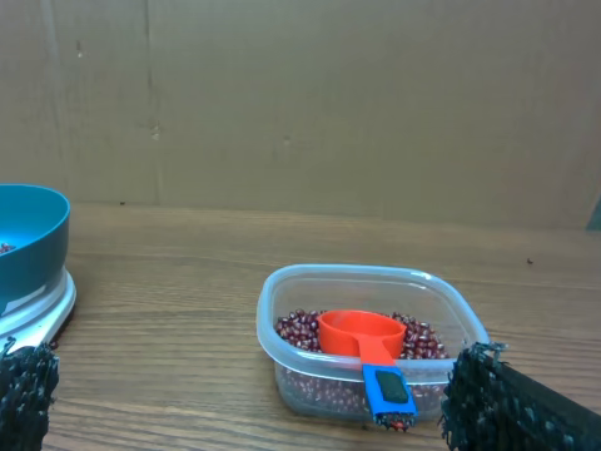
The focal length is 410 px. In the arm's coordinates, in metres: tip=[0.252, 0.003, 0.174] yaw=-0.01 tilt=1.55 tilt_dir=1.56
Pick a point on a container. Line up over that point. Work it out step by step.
Container: pixel (296, 363)
Going straight down, the gripper lands: below the image
Error right in the image ~ 0.029 m
Error up in the image ~ 0.121 m
Image right, in the arm's axes = (cos(yaw), sin(yaw)) = (cos(-0.01), sin(-0.01)) = (1.000, -0.010)
Image up, in the arm's axes = (-sin(yaw), cos(yaw)) = (0.010, 1.000)
Move = error right * image right + error up * image up = 0.029 * (1.000, -0.010) + 0.121 * (0.010, 1.000) = (0.030, 0.121) m
Goal = tip + move = (0.252, 0.003) + (0.030, 0.121) = (0.282, 0.124) m
Length of the move = sqrt(0.030**2 + 0.121**2) = 0.125 m
Already lined up (within 0.02 m)? 0.125 >= 0.02, so no
